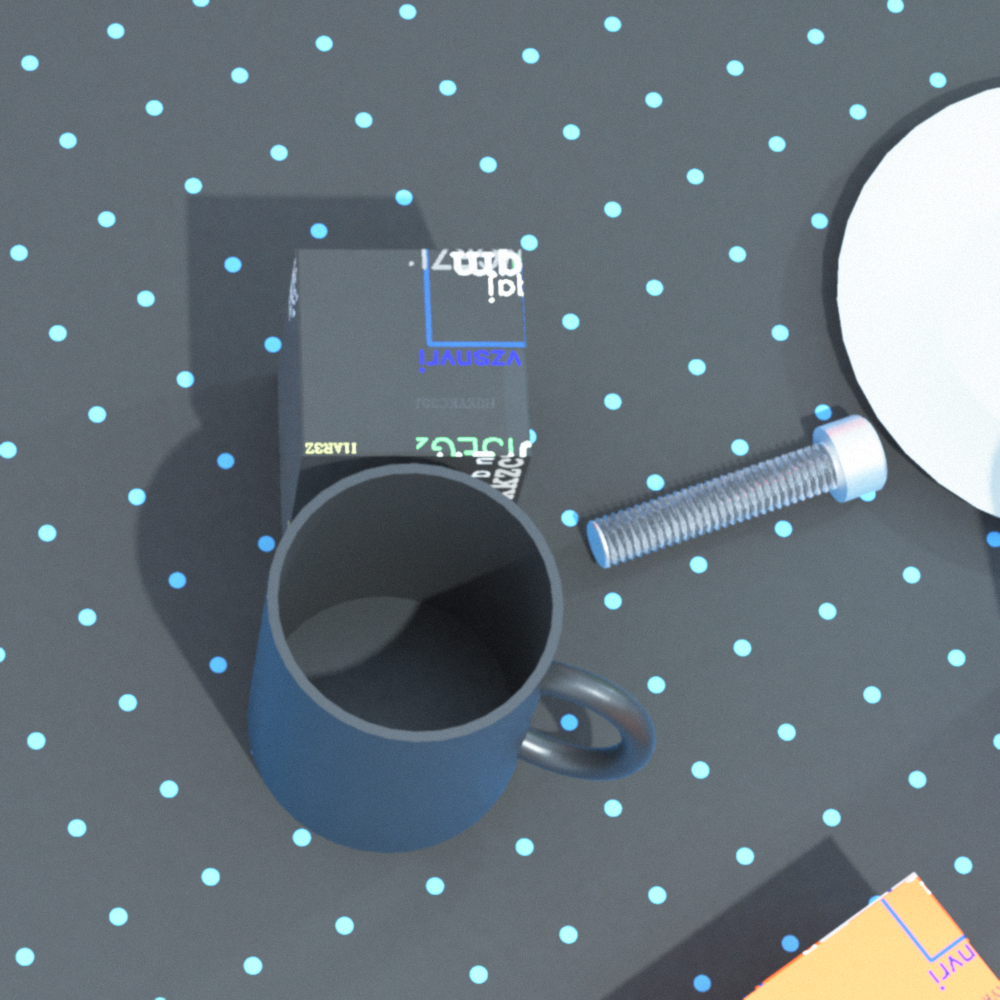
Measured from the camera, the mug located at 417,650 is 4.3 feet away.
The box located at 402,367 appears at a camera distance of 4.1 feet.
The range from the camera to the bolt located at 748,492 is 4.4 feet.
